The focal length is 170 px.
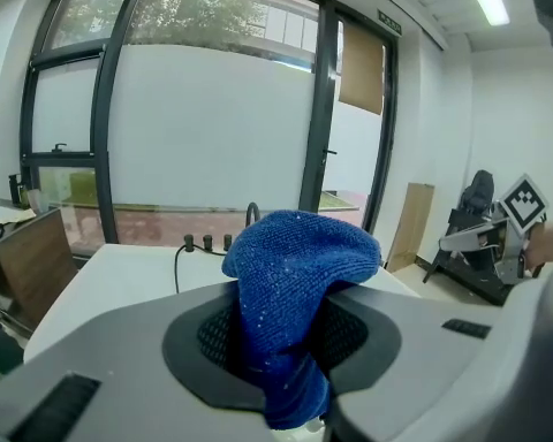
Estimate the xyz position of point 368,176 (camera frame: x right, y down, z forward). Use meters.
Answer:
(0.953, -0.439, 1.636)

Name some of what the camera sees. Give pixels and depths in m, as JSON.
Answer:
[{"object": "blue cloth", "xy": [290, 326], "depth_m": 0.080}]

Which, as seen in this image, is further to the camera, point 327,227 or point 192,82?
point 192,82

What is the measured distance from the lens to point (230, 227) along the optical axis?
1.438 metres

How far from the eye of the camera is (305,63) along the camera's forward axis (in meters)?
1.037

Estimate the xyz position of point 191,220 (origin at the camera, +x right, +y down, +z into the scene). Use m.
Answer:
(-0.671, 0.008, 1.308)

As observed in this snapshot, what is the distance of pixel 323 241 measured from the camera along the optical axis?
0.086 m

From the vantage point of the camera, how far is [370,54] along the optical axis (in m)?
1.103

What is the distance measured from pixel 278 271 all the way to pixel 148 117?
4.551ft

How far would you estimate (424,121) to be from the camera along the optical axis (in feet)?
4.061

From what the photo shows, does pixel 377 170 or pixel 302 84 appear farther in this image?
pixel 377 170

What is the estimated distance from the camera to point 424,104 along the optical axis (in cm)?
116.9

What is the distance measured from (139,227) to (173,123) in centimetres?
85.3

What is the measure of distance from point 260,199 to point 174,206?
2.217 feet

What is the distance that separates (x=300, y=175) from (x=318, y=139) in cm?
33.4

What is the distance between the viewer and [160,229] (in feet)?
4.137

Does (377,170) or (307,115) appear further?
(377,170)

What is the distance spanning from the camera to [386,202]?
1.702 metres
